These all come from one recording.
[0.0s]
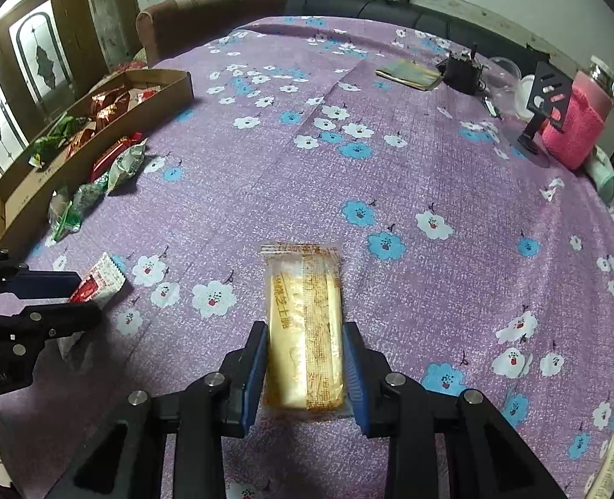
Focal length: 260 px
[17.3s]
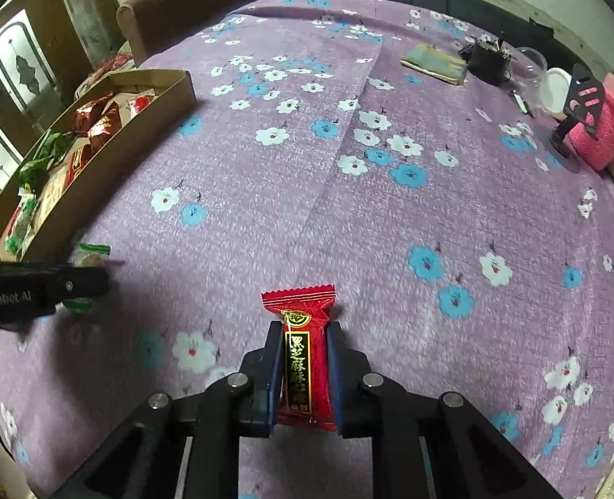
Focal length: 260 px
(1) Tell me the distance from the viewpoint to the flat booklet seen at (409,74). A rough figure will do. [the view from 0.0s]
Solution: Its depth is about 0.31 meters.
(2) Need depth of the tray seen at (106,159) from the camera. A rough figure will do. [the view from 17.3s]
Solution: Its depth is about 0.16 meters.
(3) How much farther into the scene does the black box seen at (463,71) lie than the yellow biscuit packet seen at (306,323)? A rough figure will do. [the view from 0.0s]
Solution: 0.16 meters behind.
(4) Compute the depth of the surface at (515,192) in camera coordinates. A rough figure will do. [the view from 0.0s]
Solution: Depth: 0.18 meters.
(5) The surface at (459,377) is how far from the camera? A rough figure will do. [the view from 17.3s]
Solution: Estimated at 0.11 meters.
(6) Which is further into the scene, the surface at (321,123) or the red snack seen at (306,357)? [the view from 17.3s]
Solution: I'd go with the surface at (321,123).
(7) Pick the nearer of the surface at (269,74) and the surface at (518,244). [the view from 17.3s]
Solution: It looks like the surface at (518,244) is nearer.
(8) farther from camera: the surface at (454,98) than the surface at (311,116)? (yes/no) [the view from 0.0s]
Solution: yes
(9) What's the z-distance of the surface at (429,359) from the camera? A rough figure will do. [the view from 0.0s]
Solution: It's 0.12 meters away.
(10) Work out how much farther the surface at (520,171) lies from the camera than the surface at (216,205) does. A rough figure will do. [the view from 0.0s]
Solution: Around 0.03 meters, I think.
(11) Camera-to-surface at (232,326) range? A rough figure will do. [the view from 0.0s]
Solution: Estimated at 0.13 meters.
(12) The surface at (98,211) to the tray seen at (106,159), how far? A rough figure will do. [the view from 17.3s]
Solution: That's roughly 0.04 meters.
